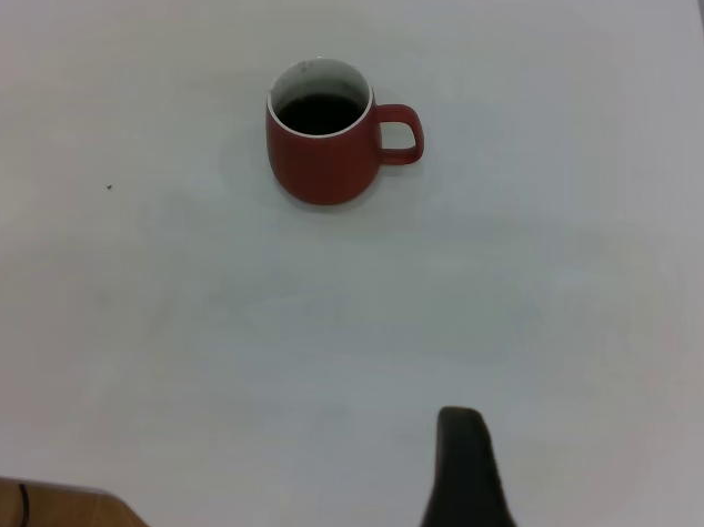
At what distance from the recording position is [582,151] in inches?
23.83

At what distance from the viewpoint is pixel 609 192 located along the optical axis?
0.58 metres

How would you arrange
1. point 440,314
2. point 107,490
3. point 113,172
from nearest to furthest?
1. point 107,490
2. point 440,314
3. point 113,172

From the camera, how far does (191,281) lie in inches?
21.36

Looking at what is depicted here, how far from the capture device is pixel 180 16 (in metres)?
0.69

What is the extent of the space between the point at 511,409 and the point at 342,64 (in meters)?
0.29

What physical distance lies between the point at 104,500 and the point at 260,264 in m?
0.21

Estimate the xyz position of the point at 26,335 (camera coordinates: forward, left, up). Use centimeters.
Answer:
(51.9, 25.0, -5.5)

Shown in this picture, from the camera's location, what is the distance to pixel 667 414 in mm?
491

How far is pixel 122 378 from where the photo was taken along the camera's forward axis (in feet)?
1.65

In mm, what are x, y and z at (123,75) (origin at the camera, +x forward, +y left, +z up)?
(648, 218, 179)

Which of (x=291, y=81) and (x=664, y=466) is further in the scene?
(x=291, y=81)

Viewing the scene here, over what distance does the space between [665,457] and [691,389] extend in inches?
2.25

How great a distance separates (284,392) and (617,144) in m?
0.37

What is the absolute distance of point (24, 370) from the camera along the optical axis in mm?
506

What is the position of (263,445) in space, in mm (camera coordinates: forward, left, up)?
(479, 63, -129)

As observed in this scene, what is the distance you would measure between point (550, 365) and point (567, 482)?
84 millimetres

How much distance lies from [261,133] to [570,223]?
11.07 inches

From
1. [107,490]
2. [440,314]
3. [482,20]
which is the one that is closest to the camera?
[107,490]

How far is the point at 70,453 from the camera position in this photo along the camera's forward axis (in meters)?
0.48

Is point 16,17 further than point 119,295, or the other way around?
point 16,17

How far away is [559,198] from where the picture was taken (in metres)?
0.58

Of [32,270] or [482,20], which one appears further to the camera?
[482,20]
